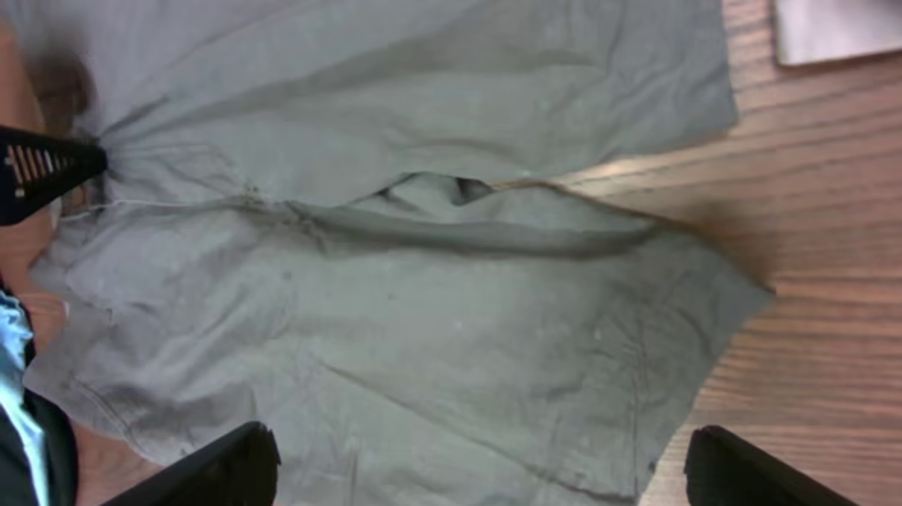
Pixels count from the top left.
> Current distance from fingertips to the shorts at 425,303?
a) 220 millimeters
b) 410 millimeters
a
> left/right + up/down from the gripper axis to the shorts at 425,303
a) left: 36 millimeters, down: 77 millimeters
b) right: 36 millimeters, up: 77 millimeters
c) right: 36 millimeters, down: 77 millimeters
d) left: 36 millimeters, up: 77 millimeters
a
